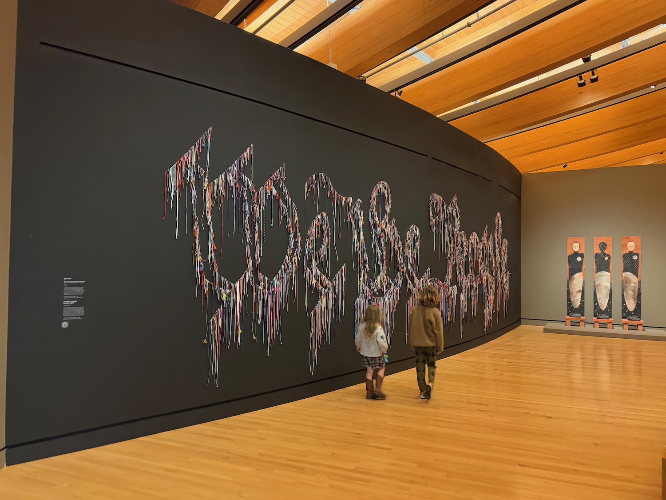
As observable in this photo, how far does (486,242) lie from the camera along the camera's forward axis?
29.1 feet

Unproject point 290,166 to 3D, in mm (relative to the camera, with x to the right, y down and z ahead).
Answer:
(-421, -829, 4797)

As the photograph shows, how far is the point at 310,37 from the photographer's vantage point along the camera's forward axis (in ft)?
18.6

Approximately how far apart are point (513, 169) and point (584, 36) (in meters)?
4.96

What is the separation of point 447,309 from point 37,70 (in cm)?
595

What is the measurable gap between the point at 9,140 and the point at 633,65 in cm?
770

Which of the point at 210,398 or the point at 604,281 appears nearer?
the point at 210,398

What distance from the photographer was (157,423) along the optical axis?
376cm

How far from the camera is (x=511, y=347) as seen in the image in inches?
322

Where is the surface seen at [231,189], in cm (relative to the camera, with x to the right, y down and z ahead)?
(-90, -54, 427)

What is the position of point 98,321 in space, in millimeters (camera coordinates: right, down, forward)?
(-1701, 516, 3508)

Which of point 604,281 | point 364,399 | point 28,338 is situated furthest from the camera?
point 604,281

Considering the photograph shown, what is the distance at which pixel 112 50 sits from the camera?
3605mm

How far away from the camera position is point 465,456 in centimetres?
328

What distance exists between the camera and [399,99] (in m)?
6.27

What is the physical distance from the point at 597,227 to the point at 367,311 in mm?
7862

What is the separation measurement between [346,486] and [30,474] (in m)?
1.95

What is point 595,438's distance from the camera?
3.71 meters

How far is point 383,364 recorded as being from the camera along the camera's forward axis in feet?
15.7

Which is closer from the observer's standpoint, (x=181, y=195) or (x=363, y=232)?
(x=181, y=195)

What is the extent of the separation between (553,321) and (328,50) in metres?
7.98

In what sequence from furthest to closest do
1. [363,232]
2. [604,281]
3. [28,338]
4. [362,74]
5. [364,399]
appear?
[604,281], [362,74], [363,232], [364,399], [28,338]
